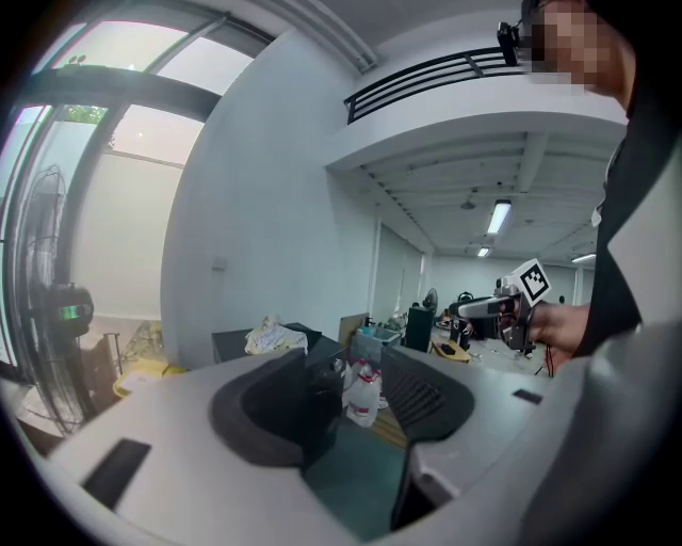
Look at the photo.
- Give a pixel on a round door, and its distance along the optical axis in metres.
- I don't see a round door.
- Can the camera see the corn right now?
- No.
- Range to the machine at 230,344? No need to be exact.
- It's roughly 0.7 metres from the lens.
